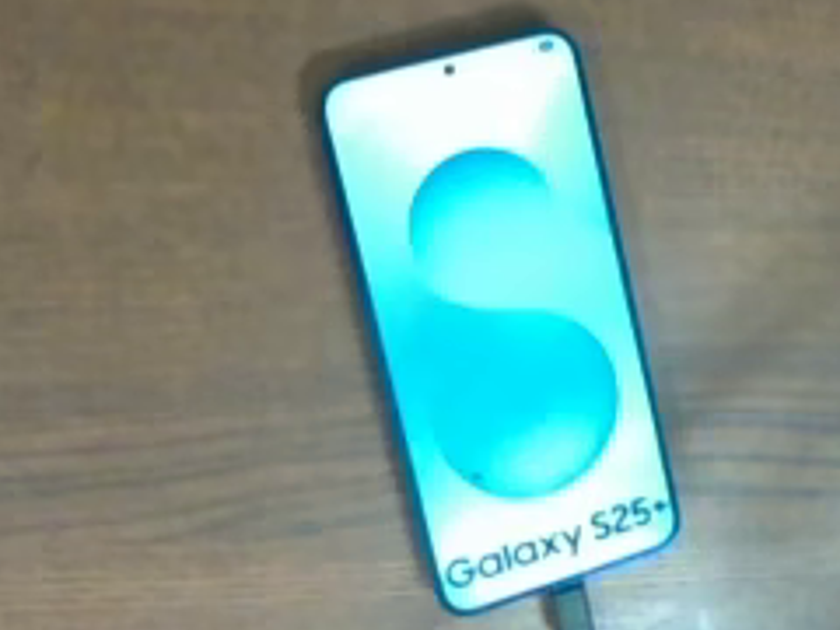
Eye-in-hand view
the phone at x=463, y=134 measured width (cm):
7
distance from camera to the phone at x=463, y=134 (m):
0.32
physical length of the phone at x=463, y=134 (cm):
16
